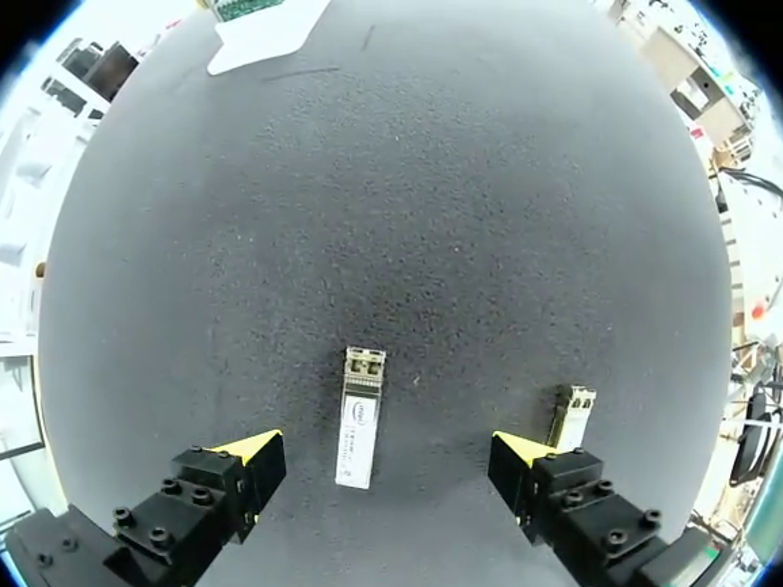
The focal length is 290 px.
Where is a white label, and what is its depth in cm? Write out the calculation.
Location: (355, 450)
Endpoints: (338, 440), (375, 444)
Span in the image = sqrt((375 - 338)**2 + (444 - 440)**2) = 37 px
Actual span ~ 1.4 cm
Distance from the camera = focal length * actual span / span in the image = 290 * 1.4 / 37 = 11.0 cm
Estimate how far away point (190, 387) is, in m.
0.114
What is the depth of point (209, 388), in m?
0.113
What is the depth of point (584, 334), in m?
0.107
